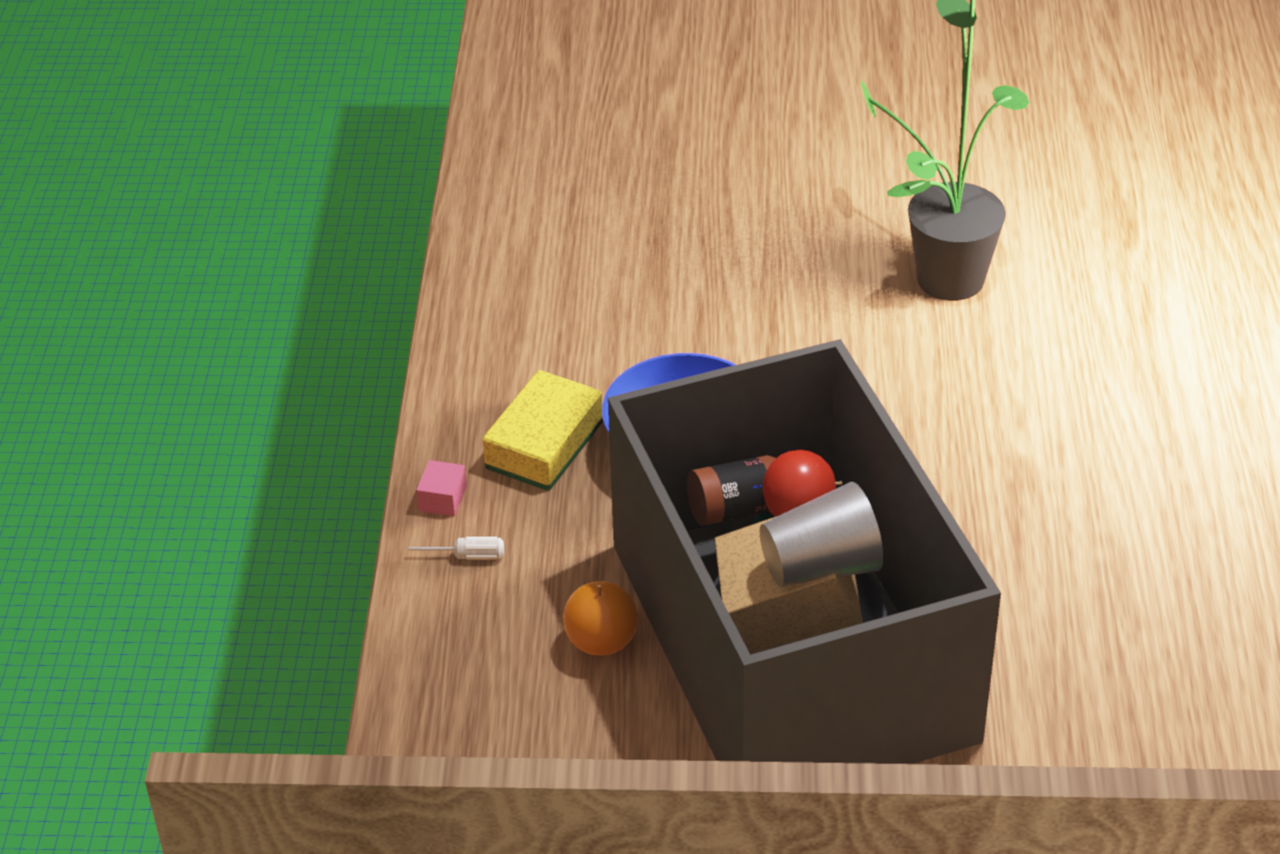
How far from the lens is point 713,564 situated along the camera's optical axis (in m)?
2.012

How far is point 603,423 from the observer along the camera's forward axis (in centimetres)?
214.5

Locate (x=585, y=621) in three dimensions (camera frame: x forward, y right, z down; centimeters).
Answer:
(191.0, -4.3, 15.4)

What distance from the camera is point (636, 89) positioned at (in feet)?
8.252

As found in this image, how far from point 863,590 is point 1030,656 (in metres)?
0.143

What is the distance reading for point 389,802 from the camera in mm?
1289

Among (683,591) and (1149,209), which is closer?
(683,591)

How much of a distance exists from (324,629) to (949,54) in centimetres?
96.6

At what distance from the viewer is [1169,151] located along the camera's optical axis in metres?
2.419

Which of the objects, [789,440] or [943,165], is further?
[943,165]

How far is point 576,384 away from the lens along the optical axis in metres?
2.127

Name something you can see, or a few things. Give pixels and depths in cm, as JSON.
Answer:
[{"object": "screwdriver", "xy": [472, 548], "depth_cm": 201.2}, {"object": "bottle", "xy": [728, 490], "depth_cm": 193.5}]

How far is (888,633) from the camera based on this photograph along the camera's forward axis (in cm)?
174.2

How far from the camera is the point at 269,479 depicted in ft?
9.789

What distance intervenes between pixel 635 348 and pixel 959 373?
0.969 feet

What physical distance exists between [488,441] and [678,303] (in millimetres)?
279

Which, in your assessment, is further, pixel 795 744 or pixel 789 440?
pixel 789 440

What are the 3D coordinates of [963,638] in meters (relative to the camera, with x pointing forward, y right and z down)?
(1.776, 0.237, 0.155)
